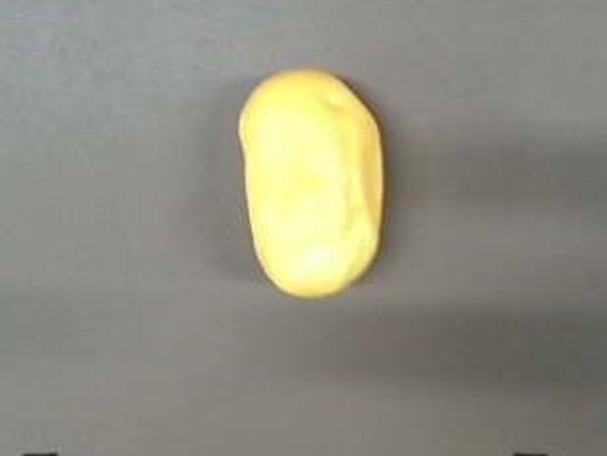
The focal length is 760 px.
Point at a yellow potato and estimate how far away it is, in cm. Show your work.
Position in the image: (305, 130)
Endpoints: (301, 69), (328, 293)
Apparent span = sqrt((328 - 301)**2 + (293 - 69)**2) = 226 px
True span ~ 8.9 cm
Depth = focal length * true span / apparent span = 760 * 8.9 / 226 = 29.9 cm
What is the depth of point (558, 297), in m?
0.345
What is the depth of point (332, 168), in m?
0.293
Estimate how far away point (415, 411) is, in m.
0.356
